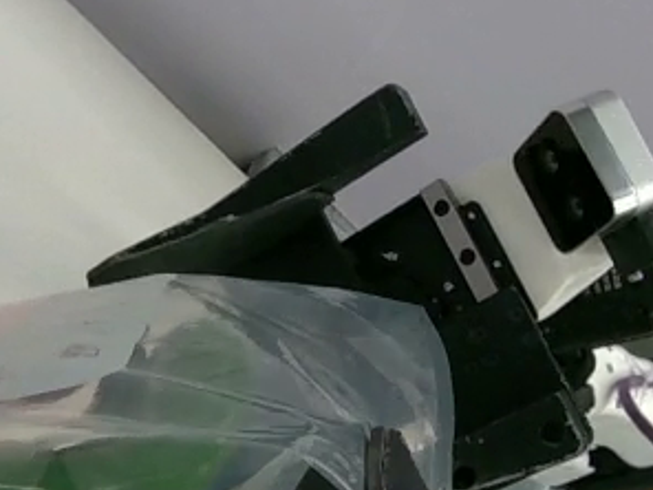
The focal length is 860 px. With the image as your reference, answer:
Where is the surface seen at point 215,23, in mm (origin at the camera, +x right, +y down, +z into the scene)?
(-90, -180, 733)

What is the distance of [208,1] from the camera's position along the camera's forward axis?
720 mm

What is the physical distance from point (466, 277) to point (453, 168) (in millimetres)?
499

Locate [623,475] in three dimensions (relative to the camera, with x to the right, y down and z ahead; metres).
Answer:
(0.216, 0.167, 0.604)

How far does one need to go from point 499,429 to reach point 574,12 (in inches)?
18.04

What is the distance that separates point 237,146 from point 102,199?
20.6 cm

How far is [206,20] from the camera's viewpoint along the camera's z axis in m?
0.73

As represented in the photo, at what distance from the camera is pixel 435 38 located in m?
0.70

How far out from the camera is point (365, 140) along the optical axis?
0.981ft

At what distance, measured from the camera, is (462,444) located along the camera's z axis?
292 mm

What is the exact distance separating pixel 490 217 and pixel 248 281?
0.09 meters

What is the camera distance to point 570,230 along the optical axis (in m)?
0.29

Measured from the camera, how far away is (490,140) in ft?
2.51

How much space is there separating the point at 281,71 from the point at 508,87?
0.19 m

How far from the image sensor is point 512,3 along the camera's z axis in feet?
2.18

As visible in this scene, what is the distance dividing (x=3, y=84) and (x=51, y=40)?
67 mm

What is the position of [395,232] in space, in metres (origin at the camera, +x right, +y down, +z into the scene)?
(0.026, -0.004, 0.324)

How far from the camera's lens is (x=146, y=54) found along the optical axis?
30.24 inches
